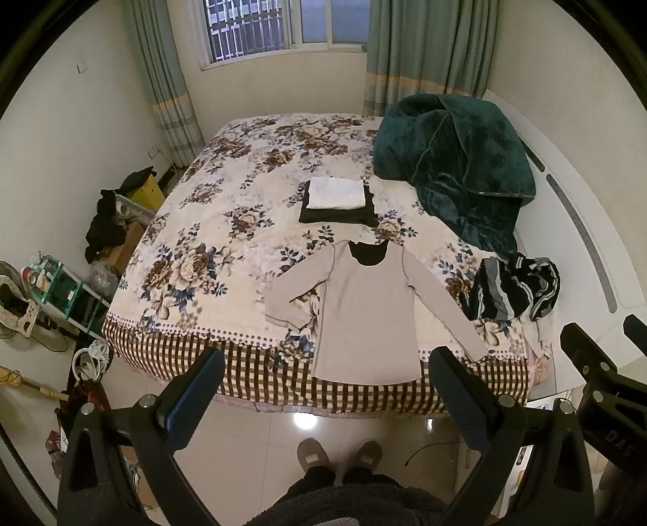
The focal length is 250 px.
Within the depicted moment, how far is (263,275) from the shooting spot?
783 millimetres

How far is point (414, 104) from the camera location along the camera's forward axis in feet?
3.04

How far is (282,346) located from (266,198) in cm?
60.5

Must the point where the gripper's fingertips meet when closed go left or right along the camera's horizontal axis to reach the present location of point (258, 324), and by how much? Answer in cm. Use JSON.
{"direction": "left", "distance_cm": 19.5}

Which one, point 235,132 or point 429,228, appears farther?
point 235,132

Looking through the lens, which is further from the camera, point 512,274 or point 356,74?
point 356,74

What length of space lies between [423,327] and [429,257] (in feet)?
0.83

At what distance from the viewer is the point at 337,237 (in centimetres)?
84.8

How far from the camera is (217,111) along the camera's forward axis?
4.895ft

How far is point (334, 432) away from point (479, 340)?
34.36 inches

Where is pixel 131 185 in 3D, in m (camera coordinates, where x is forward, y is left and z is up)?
(1.234, 1.329, 0.597)

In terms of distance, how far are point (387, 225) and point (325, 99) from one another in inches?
47.62

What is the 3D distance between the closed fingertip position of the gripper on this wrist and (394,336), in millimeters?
595

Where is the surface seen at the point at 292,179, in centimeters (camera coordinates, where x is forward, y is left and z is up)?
(101.5, 14.1, 40.3)

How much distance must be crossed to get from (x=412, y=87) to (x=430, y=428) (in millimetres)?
2052

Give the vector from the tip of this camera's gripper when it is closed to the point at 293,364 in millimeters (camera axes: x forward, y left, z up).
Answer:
(509, 86, -216)

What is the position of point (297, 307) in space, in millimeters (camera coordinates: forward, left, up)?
(723, 83, -103)

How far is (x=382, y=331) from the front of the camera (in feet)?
2.23

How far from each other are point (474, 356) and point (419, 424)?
29.62 inches

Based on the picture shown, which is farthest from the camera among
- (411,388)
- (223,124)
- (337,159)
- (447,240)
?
(223,124)

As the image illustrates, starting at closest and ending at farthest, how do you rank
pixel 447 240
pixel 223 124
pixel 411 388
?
pixel 411 388 → pixel 447 240 → pixel 223 124

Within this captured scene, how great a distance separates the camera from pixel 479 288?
0.72 m

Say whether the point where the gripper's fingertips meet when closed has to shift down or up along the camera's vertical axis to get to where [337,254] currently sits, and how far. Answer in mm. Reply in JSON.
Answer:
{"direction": "up", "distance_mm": 94}

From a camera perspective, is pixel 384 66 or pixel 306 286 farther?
pixel 384 66

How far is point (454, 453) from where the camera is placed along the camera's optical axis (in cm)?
97.4

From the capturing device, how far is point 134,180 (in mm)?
1250

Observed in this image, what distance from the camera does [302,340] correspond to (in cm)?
67.3
